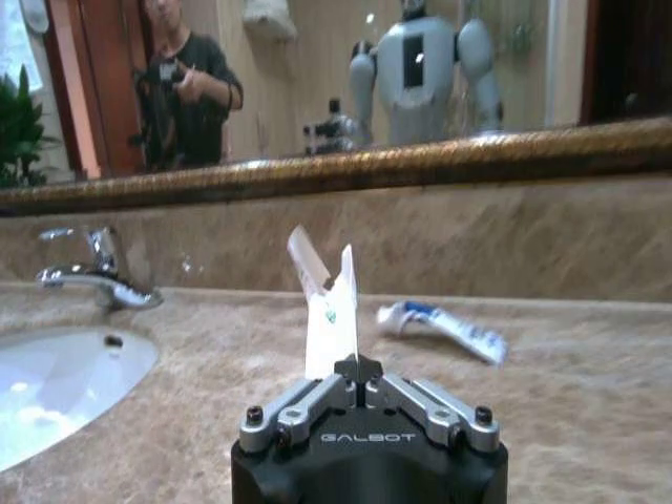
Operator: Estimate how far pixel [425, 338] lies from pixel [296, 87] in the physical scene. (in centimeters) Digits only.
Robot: 278.6
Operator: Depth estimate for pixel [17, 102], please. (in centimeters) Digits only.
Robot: 107.5
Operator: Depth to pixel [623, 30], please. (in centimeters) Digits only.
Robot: 120.2
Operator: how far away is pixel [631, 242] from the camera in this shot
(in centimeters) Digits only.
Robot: 43.6
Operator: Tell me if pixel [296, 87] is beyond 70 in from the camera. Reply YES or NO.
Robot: YES
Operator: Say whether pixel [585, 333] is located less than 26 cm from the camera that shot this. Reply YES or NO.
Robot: NO
